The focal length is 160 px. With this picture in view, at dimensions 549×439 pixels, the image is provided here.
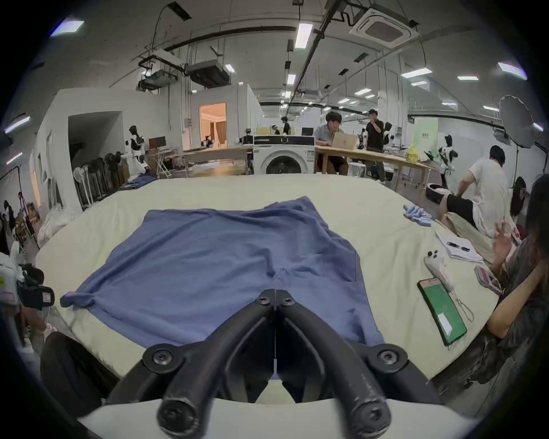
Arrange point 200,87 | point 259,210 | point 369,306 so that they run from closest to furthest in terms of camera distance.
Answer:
point 369,306, point 259,210, point 200,87

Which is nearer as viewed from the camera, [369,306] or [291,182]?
[369,306]

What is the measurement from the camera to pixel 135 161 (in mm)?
2650

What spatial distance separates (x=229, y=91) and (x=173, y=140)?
273.9 centimetres

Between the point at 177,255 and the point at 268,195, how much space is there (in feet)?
1.521

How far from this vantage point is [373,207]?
0.590 m

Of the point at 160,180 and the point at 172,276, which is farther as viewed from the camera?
the point at 160,180

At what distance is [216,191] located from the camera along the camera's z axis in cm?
75.1

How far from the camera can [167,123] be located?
449.9 cm

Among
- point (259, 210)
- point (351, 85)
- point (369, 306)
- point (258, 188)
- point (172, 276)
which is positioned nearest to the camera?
point (369, 306)

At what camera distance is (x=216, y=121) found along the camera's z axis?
541.5cm

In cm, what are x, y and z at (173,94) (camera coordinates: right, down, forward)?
(-368.4, -456.1, 398.8)

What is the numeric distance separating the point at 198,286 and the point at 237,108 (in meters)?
6.571

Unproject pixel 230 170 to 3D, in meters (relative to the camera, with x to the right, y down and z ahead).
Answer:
(-0.555, -0.632, 1.965)

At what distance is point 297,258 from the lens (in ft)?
1.062

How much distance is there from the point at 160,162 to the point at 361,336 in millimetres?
5375

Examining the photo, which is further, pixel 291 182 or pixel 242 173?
pixel 242 173

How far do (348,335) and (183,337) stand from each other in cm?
23.9

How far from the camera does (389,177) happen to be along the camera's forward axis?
3385mm

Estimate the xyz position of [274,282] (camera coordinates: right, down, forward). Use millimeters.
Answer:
(0, 112, 276)

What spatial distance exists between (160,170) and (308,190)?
491.1cm

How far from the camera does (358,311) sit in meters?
0.213

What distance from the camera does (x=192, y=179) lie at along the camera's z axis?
103.8 centimetres
